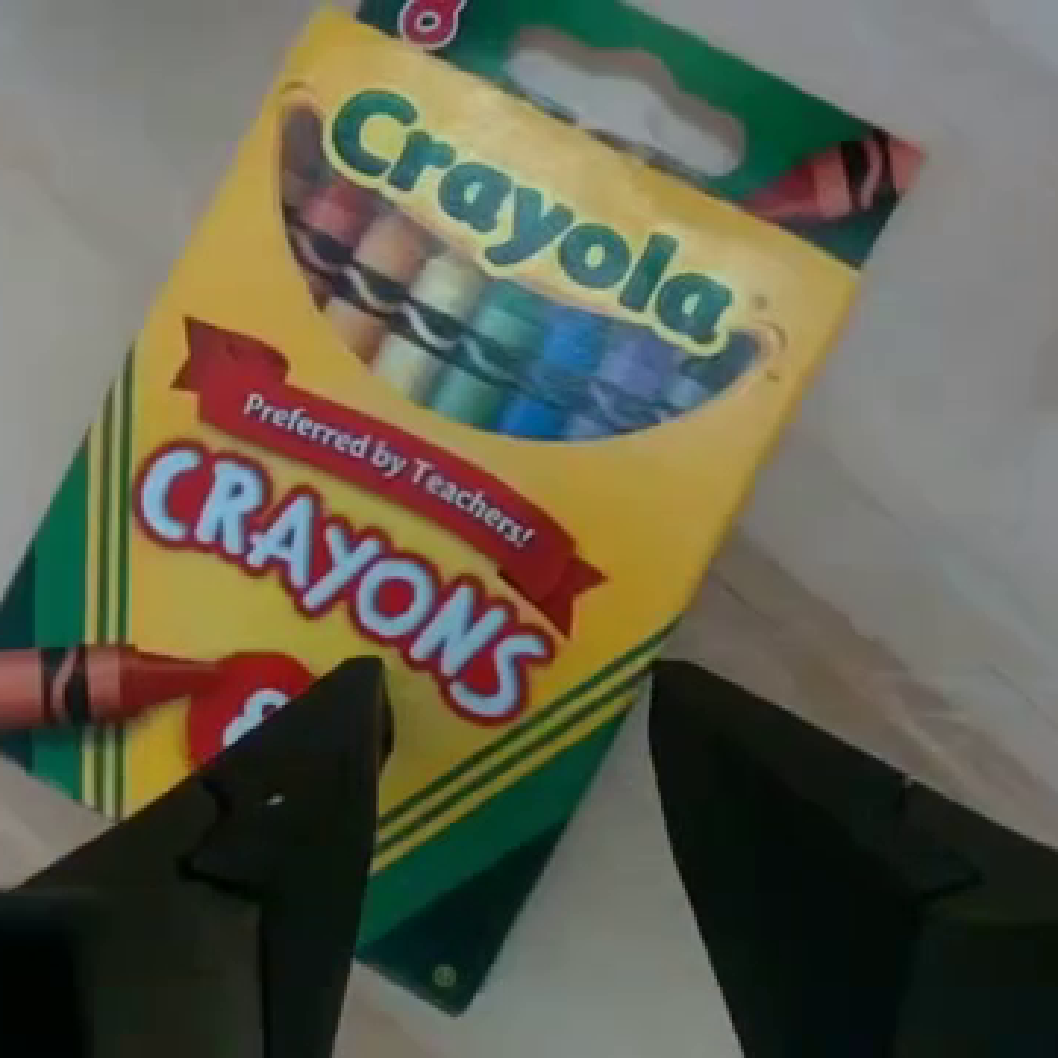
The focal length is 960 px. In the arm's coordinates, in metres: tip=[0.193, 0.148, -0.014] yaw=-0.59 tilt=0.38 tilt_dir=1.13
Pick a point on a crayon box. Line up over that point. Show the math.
Crayon box: at (495, 321)
Spot straight below the gripper: (520, 694)
Error right in the picture ≈ -0.003 m
Error up in the picture ≈ 0.041 m
Picture right, in the arm's axes = (cos(yaw), sin(yaw)) = (cos(-0.59), sin(-0.59)) = (0.831, -0.556)
Picture up, in the arm's axes = (-sin(yaw), cos(yaw)) = (0.556, 0.831)
Move = error right · picture right + error up · picture up = -0.003 · (0.831, -0.556) + 0.041 · (0.556, 0.831) = (0.020, 0.036) m
Goal = tip + move = (0.193, 0.148) + (0.020, 0.036) = (0.213, 0.184) m
Length of the move = √(0.020² + 0.036²) = 0.041 m
Lined up before the move (within 0.02 m)? 0.041 ≥ 0.02, so no
